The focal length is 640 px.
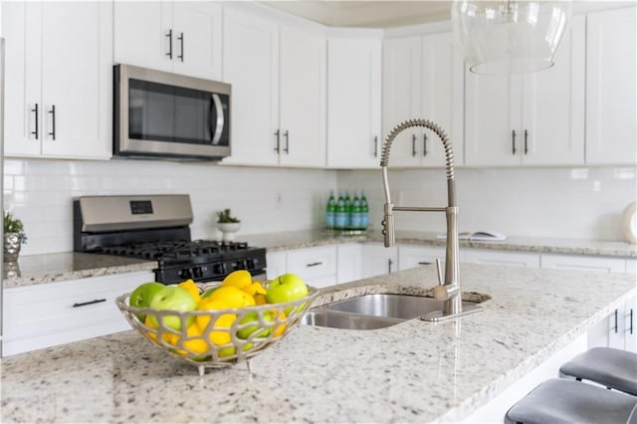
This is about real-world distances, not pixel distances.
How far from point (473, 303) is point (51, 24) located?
2179 millimetres

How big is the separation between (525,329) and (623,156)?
2624mm

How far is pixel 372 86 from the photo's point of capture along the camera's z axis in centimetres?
455

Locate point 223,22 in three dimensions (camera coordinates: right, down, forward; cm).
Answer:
(-55, -110, 368)

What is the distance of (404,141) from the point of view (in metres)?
4.45

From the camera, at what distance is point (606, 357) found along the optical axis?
223cm

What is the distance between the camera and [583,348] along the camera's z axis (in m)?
2.46

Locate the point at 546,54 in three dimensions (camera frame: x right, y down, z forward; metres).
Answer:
(0.69, -0.47, 1.92)

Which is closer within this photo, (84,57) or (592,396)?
(592,396)

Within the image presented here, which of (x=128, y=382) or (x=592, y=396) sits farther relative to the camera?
(x=592, y=396)

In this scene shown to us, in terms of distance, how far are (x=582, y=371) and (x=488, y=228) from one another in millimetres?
2520

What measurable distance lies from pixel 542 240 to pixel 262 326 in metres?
3.39

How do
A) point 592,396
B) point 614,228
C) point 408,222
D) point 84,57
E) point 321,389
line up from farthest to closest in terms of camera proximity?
point 408,222, point 614,228, point 84,57, point 592,396, point 321,389

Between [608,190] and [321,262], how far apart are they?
1.90 meters

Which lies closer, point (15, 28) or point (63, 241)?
point (15, 28)

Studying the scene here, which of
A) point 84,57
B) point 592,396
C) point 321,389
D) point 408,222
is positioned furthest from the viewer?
point 408,222

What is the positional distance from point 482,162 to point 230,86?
5.60ft

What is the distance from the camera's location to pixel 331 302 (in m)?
2.06

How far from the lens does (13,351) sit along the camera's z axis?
242cm

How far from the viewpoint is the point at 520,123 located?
4051mm

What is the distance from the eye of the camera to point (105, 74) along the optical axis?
10.1 feet

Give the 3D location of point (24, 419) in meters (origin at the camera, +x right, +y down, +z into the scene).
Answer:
(-0.44, 0.31, 0.95)

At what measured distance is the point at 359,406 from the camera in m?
0.99
